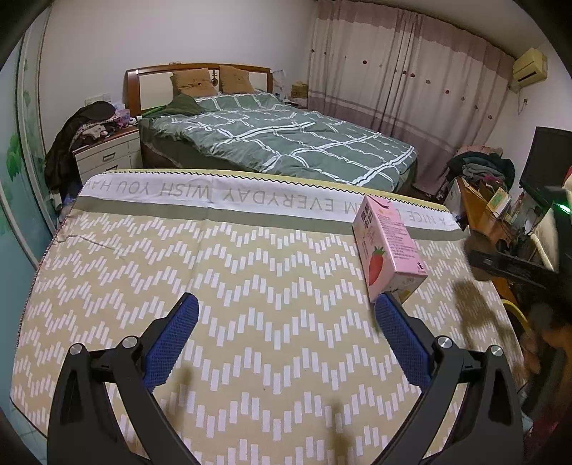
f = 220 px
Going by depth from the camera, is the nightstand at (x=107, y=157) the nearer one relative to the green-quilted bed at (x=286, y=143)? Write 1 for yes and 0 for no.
0
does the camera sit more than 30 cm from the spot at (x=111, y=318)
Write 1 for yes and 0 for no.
0
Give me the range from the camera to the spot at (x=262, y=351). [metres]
0.14 m or so.
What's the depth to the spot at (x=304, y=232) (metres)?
0.25 m.
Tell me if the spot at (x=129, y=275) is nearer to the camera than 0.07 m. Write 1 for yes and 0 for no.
0
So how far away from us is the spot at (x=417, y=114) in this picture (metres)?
2.09 m or so.
